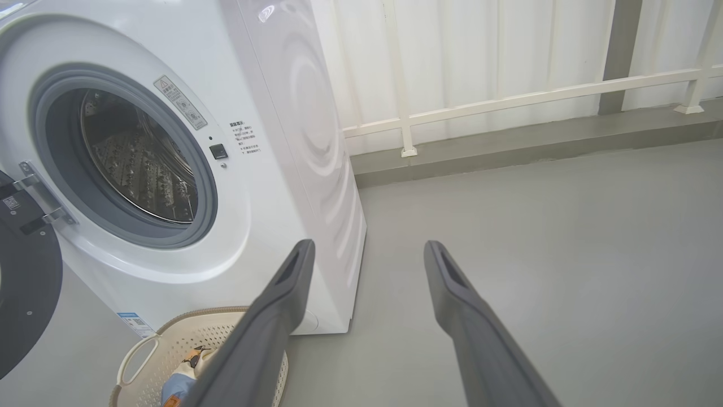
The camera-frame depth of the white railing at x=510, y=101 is 1138 mm.
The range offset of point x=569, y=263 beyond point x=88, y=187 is 132 mm.
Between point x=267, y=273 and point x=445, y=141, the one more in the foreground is point x=267, y=273.
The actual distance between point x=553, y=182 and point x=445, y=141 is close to 538 mm.
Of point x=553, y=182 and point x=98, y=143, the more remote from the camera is point x=553, y=182.
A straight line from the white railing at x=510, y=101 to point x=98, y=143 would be 1354 mm long.
